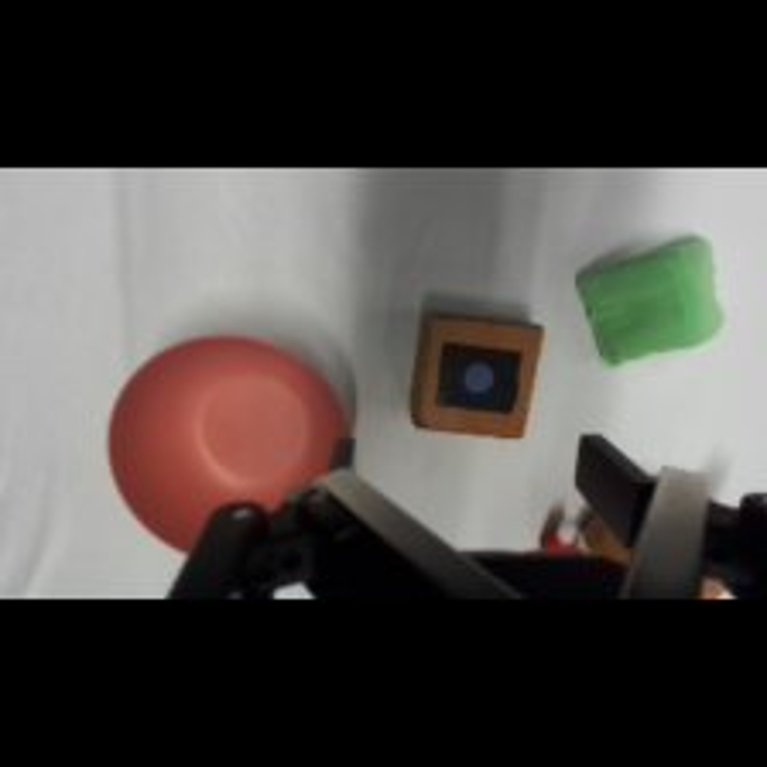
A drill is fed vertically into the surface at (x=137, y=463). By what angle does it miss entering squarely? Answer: Approximately 69 deg.
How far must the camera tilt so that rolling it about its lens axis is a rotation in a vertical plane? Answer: Approximately 79 deg.
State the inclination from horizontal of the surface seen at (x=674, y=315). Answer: Approximately 33 deg.
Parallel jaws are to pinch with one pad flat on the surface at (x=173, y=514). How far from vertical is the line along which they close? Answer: Approximately 72 deg.
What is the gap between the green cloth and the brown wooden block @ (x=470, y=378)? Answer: Approximately 0.047m.
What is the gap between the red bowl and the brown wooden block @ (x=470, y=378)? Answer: Approximately 0.051m.
